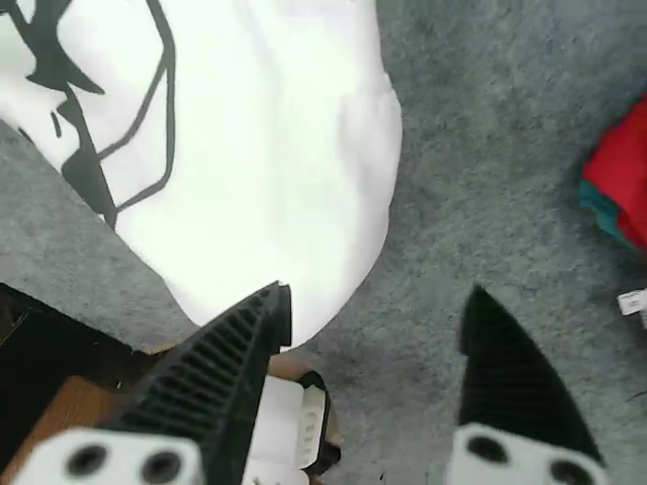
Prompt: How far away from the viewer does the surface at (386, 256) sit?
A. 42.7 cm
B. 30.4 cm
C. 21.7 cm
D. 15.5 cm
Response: C. 21.7 cm

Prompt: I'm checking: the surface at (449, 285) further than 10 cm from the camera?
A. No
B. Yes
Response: B. Yes

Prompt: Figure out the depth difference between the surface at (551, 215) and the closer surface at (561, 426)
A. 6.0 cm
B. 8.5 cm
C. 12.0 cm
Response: C. 12.0 cm

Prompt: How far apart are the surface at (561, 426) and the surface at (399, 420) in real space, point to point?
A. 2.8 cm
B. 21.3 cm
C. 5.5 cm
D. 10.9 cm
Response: B. 21.3 cm

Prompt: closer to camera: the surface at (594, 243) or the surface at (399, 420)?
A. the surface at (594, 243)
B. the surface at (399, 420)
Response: A. the surface at (594, 243)

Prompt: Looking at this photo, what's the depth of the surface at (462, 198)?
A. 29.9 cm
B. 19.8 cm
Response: B. 19.8 cm

